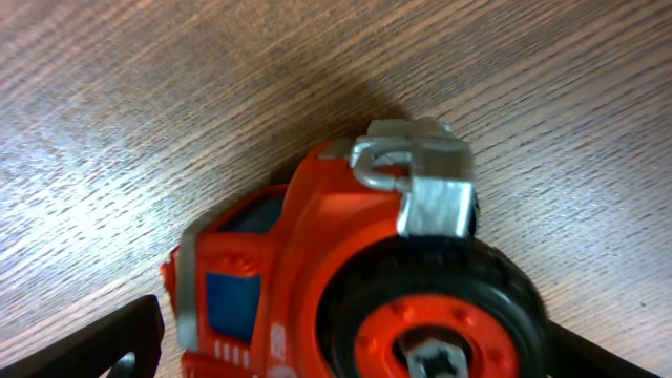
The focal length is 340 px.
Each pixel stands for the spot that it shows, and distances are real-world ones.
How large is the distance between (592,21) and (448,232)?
0.09 meters

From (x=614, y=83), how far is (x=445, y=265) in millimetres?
96

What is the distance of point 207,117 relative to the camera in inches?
3.89

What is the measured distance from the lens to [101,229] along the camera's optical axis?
109 millimetres

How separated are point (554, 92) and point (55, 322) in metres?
0.18

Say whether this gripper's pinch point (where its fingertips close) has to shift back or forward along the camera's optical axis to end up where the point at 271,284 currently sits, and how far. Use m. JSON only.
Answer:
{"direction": "back", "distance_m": 0.034}

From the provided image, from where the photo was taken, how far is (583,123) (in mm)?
103

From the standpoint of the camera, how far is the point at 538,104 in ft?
0.33

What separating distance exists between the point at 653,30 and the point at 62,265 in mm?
195

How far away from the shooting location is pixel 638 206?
0.11 m

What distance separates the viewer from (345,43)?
93 millimetres

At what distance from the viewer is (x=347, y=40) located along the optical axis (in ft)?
0.30

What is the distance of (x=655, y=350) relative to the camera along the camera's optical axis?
0.437 ft

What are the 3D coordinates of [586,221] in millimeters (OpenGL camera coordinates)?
(85, -11, -113)

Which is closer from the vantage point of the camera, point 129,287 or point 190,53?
point 190,53

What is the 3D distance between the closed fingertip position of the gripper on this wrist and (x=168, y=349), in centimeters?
7.3

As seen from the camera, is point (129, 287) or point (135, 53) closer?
point (135, 53)

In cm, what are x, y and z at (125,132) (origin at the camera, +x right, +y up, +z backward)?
(-6.1, 1.6, -10.0)

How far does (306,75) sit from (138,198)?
6.5cm

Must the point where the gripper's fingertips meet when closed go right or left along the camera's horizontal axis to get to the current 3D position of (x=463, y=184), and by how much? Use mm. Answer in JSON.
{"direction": "right", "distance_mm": 17}

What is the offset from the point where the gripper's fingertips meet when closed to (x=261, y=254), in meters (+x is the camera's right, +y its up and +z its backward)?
(-0.013, 0.023, 0.033)

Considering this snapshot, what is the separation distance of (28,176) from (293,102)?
85mm

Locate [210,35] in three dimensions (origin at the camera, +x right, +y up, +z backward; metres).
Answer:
(-0.033, 0.041, -0.092)

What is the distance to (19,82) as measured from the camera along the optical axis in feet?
0.31
